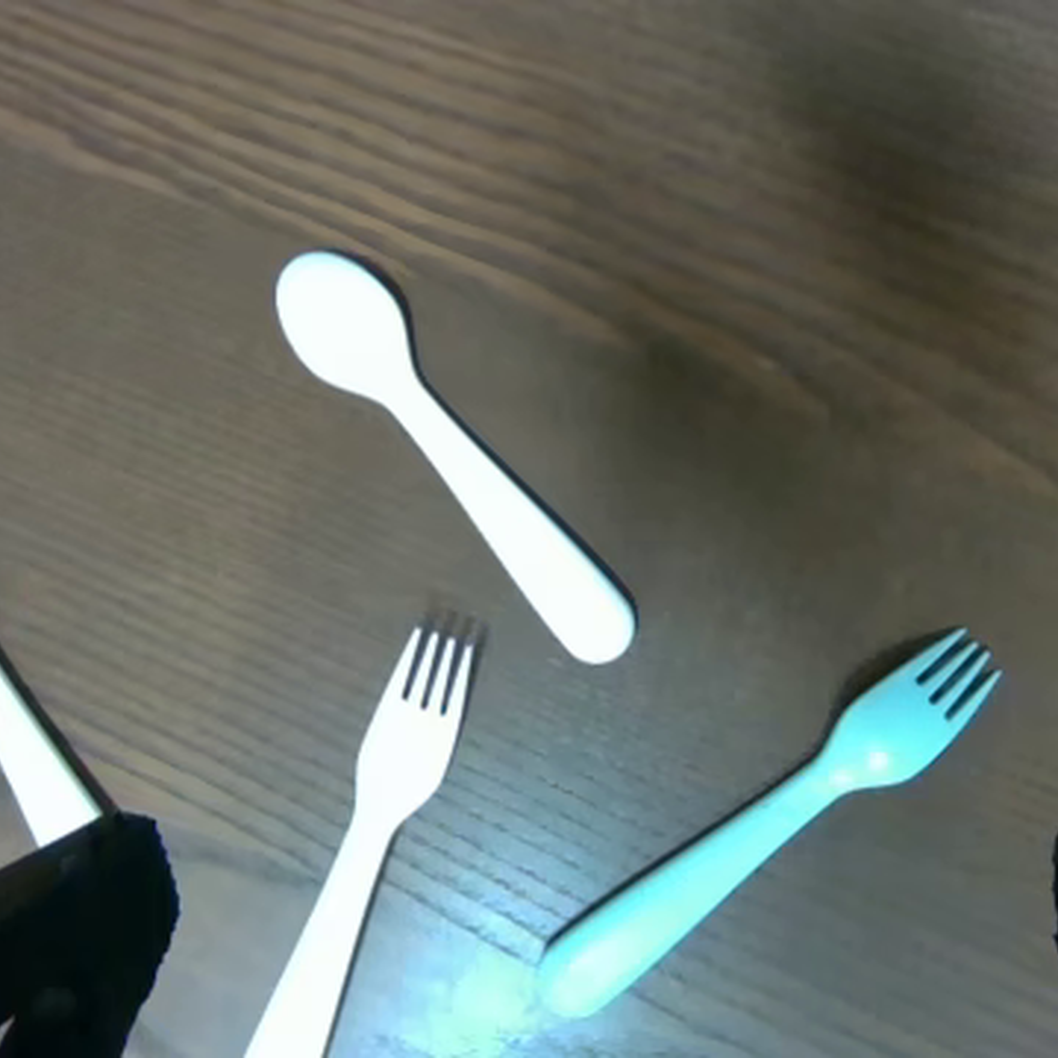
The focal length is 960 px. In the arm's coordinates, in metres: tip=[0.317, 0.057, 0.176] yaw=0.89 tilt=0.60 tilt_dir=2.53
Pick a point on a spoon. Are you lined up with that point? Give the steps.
Spoon: at (342, 312)
Spot straight below the gripper: (625, 735)
Offset right in the picture ≈ -0.088 m
Offset up in the picture ≈ 0.128 m
Picture right, in the arm's axes = (cos(yaw), sin(yaw)) = (cos(0.89), sin(0.89)) = (0.629, 0.777)
Picture up, in the arm's axes = (-sin(yaw), cos(yaw)) = (-0.777, 0.629)
Move = offset right × picture right + offset up × picture up = -0.088 × (0.629, 0.777) + 0.128 × (-0.777, 0.629) = (-0.155, 0.012) m
Goal = tip + move = (0.317, 0.057) + (-0.155, 0.012) = (0.162, 0.069) m
Length of the move = √((-0.155)² + 0.012²) = 0.155 m
Lined up (within 0.02 m)? 0.155 ≥ 0.02, so no
